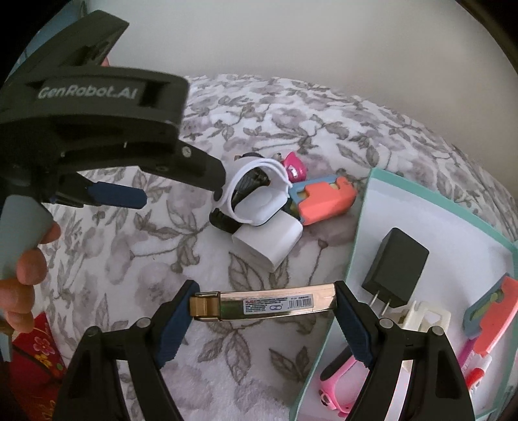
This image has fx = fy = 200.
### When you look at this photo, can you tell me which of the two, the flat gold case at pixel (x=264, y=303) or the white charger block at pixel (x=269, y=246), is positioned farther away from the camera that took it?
the white charger block

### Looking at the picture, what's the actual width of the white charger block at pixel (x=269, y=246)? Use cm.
3.5 cm

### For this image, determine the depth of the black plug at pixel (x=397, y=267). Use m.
0.122 m

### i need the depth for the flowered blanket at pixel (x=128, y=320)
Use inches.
5.7 in

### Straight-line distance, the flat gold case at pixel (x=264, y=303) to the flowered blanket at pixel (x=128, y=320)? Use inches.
5.9 in

